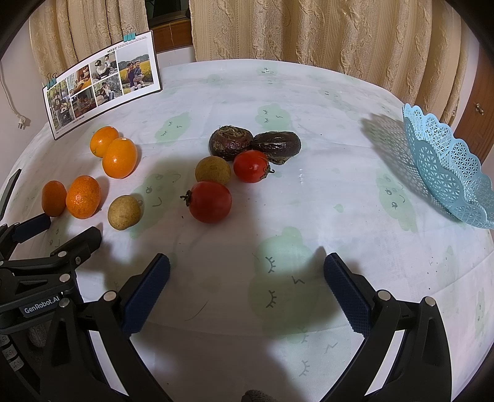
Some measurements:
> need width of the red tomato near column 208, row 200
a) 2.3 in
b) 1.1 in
b
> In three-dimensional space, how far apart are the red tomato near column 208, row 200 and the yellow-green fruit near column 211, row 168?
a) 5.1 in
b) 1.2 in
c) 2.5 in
b
